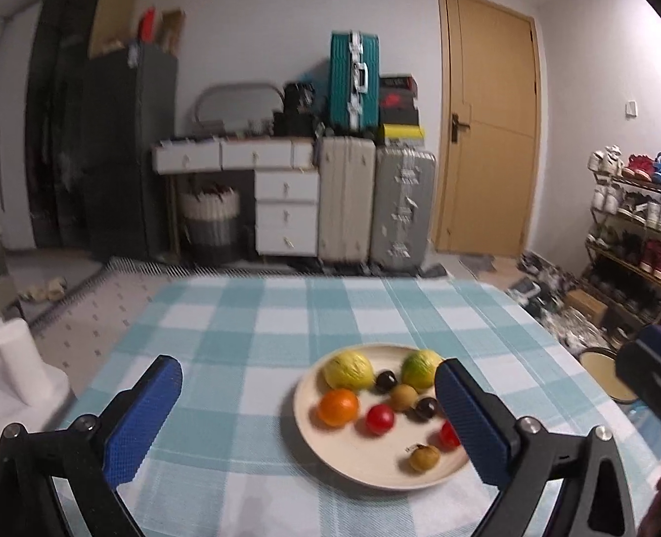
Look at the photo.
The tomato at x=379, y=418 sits 25.0 centimetres from the camera.
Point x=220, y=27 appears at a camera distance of 151.2 centimetres.
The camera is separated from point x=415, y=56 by 167.9 centimetres.
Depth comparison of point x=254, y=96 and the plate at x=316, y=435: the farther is point x=254, y=96.
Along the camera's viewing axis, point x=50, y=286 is 121.5 centimetres out.
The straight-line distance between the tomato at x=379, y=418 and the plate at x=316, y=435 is 5.9 centimetres.
